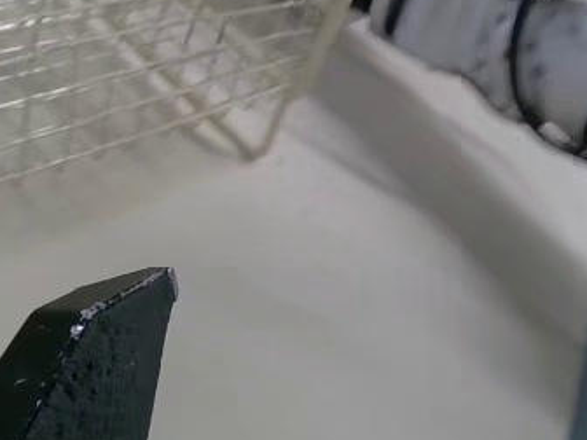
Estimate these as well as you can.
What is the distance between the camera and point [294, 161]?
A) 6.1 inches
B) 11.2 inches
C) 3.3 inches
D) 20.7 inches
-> B
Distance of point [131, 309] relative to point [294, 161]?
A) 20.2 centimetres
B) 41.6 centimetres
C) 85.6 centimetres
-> A
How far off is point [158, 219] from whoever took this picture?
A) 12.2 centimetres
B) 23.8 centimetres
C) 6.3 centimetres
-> B
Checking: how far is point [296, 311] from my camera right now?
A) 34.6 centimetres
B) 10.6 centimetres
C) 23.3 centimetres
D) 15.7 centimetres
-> C
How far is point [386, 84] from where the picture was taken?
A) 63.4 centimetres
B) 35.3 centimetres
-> B
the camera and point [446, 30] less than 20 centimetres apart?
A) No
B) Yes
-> A
